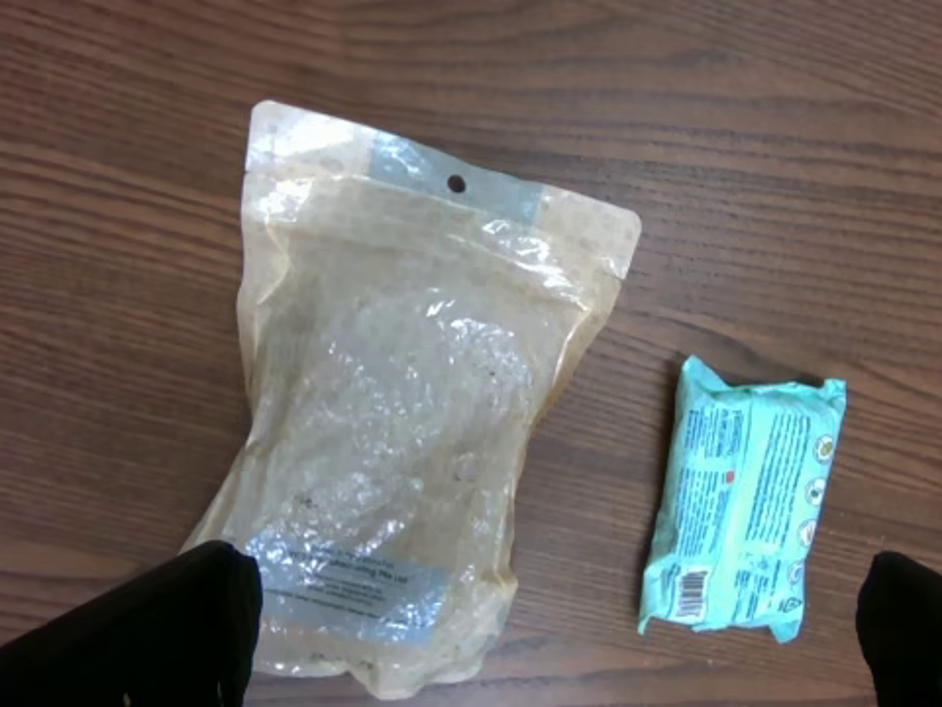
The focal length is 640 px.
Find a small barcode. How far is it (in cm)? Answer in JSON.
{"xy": [691, 601], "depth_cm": 28.8}
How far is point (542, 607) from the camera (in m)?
0.30
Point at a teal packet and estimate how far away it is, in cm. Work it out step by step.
Location: (756, 431)
Opposite edges: (720, 627), (763, 386)
Size in pixels = √((763 − 720)² + (627 − 386)²) = 245 px
Real size ≈ 11.5 cm
Distance from the camera = focal length × real size / size in pixels = 640 × 11.5 / 245 = 30.0 cm
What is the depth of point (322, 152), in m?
0.24
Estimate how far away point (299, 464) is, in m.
0.24
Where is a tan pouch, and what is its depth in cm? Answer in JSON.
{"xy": [434, 268], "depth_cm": 25.0}
